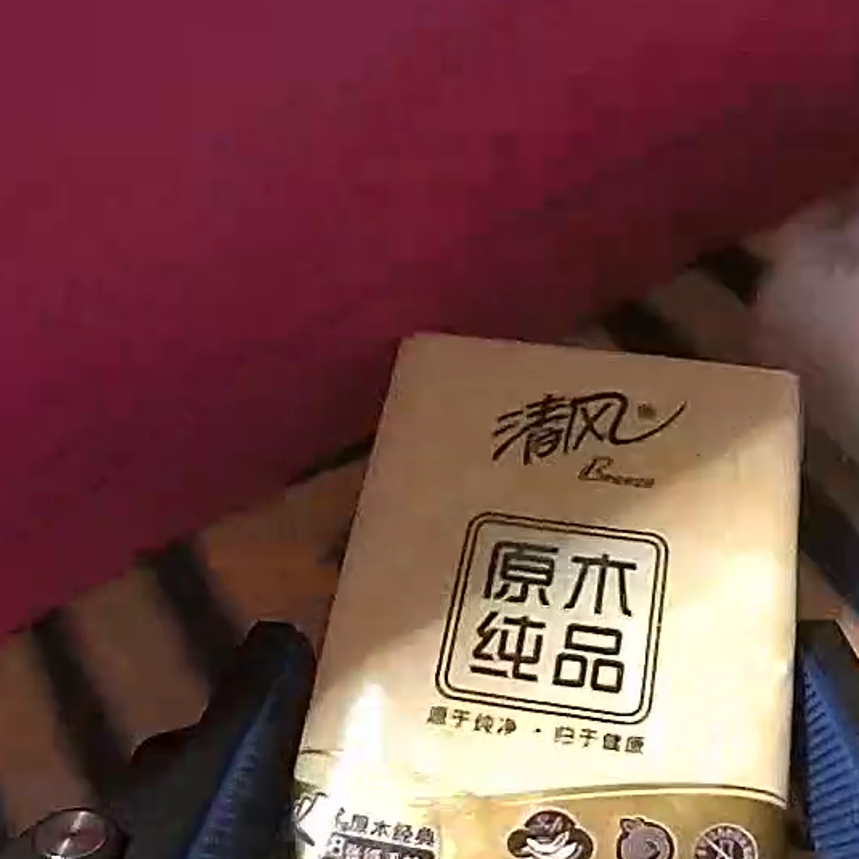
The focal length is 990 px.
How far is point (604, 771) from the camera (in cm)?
9.8
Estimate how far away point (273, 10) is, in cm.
8.8
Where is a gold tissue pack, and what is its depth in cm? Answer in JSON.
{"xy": [546, 740], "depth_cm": 10.0}
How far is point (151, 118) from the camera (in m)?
0.089
